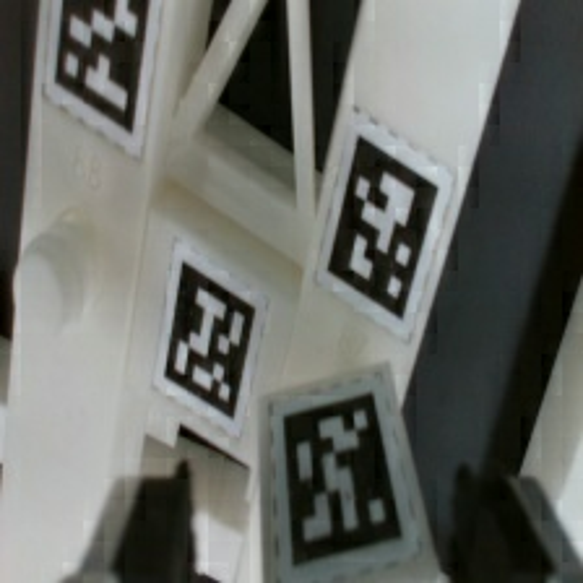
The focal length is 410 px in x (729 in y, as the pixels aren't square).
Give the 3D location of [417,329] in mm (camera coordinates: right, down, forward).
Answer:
(30, 6, 101)

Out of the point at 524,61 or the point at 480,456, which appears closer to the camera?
the point at 524,61

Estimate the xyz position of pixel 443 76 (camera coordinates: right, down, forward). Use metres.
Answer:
(0.032, -0.026, 0.090)

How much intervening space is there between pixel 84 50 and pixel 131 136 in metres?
0.01

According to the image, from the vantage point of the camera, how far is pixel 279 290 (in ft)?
0.34

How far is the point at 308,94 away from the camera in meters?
0.10

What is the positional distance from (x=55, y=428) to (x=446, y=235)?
108mm

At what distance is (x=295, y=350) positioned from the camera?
105 millimetres

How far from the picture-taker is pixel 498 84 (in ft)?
0.60

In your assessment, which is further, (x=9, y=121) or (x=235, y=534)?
(x=9, y=121)

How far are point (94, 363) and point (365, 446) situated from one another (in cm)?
7.3

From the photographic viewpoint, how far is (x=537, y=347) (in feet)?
0.67

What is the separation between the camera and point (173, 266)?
0.344 ft

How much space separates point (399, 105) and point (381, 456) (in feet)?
0.14

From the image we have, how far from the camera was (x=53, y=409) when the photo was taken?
0.373 feet

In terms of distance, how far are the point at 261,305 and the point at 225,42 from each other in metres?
0.04

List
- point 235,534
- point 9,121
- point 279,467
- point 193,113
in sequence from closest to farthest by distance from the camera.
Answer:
point 279,467
point 193,113
point 235,534
point 9,121

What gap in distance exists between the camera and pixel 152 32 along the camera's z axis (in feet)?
0.31

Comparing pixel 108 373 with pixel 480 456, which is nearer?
pixel 108 373

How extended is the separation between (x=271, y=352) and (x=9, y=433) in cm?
7.7

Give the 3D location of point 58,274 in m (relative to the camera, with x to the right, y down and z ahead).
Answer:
(-0.054, -0.002, 0.093)

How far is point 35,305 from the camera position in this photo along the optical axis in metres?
0.09

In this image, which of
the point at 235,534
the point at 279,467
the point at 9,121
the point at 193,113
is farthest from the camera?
the point at 9,121
